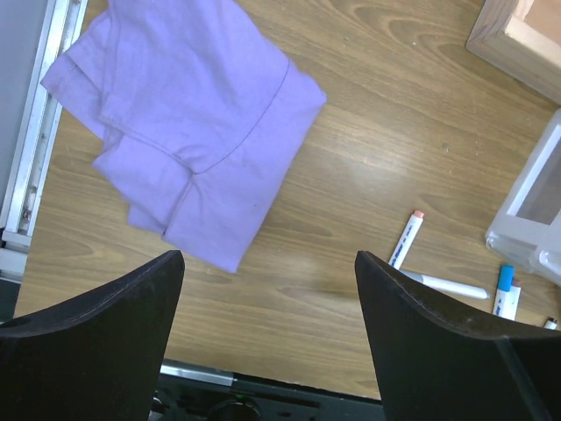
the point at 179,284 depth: 14.8 cm
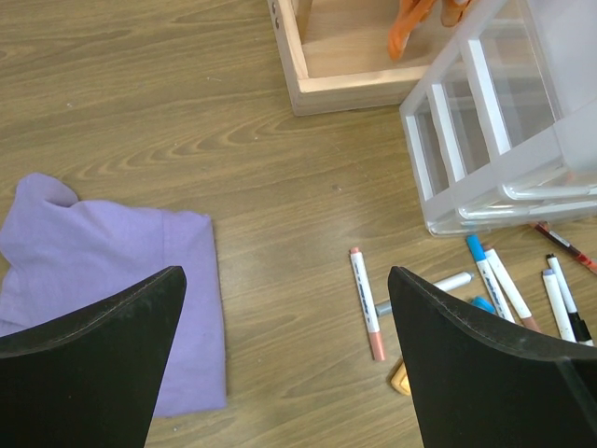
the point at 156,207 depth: 39.2 cm
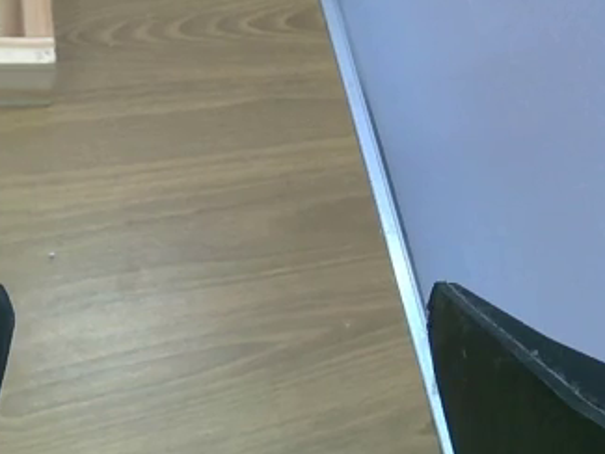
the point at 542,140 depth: 40.3 cm
